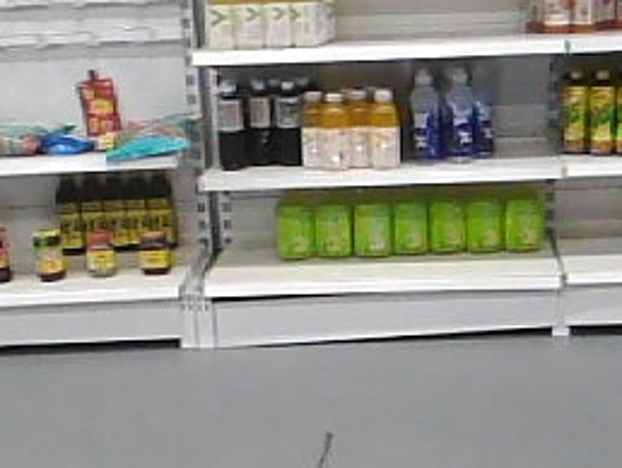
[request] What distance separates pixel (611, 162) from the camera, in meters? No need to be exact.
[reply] Approx. 2.82 meters
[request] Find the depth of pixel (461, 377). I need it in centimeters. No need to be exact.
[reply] Approx. 265 centimeters
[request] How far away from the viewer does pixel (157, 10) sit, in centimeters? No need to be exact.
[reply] Approx. 313 centimeters
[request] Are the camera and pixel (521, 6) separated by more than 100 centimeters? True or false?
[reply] True
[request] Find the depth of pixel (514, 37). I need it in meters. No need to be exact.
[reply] Approx. 2.86 meters
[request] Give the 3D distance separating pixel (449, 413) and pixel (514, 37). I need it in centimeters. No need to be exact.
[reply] Approx. 96 centimeters
